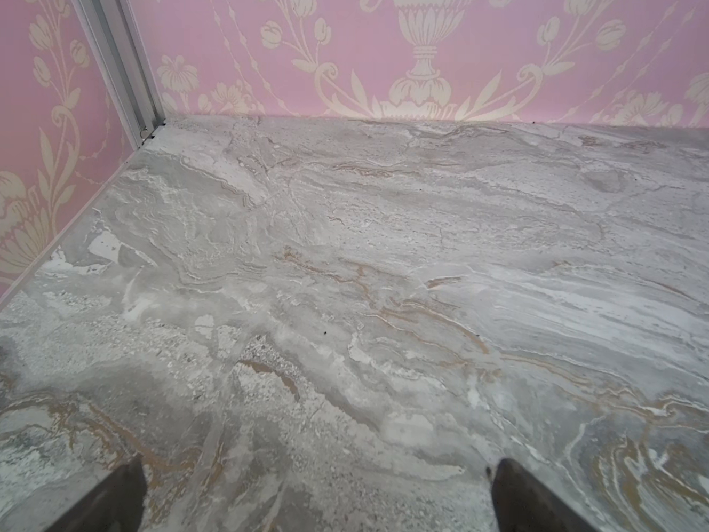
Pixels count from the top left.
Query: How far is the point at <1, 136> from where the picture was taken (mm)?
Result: That's 260 millimetres.
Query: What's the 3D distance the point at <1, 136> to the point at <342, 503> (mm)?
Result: I'd say 353 millimetres.
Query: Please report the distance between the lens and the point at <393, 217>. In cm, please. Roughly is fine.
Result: Maybe 28 centimetres.
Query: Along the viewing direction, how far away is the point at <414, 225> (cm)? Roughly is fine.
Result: Close to 27 centimetres.
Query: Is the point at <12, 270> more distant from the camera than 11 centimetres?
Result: yes
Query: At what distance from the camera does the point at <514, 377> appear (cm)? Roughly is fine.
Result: About 19 centimetres from the camera.
